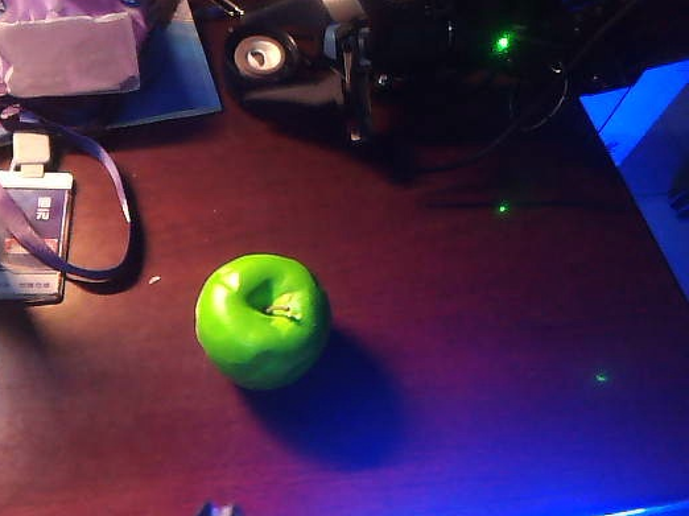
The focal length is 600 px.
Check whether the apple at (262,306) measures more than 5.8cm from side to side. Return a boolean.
True
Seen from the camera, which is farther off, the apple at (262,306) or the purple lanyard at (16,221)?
The purple lanyard.
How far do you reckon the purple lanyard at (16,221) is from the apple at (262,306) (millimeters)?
Roughly 200mm in a straight line.
